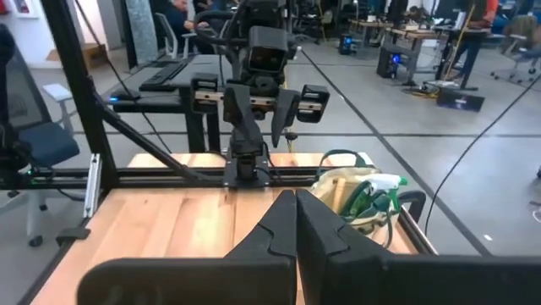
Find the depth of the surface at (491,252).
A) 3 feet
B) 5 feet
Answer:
B) 5 feet
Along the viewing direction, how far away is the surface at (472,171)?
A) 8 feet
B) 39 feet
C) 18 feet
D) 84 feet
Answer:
A) 8 feet
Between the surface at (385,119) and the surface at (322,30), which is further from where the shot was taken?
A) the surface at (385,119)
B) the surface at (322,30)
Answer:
B) the surface at (322,30)
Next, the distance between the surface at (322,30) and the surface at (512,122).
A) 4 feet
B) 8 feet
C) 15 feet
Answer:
C) 15 feet
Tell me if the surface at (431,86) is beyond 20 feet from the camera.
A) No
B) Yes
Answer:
A) No
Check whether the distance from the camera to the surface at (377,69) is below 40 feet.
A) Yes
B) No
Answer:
A) Yes
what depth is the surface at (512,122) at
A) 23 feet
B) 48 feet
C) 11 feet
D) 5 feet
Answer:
C) 11 feet
